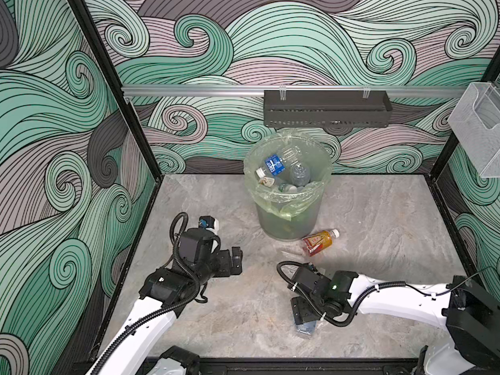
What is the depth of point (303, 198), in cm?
79.5
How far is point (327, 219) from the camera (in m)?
1.093
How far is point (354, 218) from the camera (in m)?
1.095
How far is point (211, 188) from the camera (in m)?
1.190
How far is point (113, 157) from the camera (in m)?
0.966
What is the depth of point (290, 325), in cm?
84.6
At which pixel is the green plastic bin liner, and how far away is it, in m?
(316, 152), 0.944 m
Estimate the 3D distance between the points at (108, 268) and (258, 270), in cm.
48.2
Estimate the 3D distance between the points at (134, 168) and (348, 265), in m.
0.857
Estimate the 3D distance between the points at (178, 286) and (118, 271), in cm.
60.5
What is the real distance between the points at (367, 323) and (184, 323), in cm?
53.5
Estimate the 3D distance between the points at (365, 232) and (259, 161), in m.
0.458
